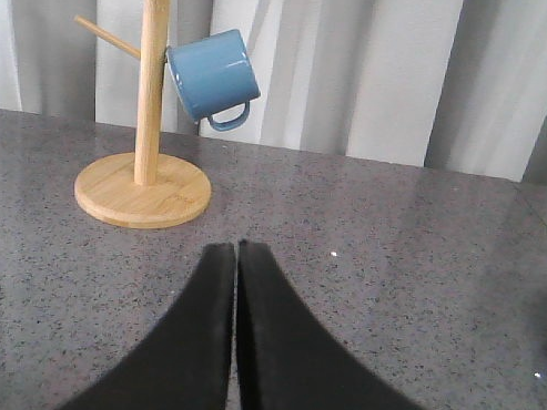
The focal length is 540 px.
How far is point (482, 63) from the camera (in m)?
0.622
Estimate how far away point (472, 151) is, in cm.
67.0
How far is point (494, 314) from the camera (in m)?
0.439
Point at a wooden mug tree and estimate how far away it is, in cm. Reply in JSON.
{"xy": [144, 188], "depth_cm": 52.5}
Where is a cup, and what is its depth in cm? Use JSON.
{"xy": [211, 69], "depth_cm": 46.5}
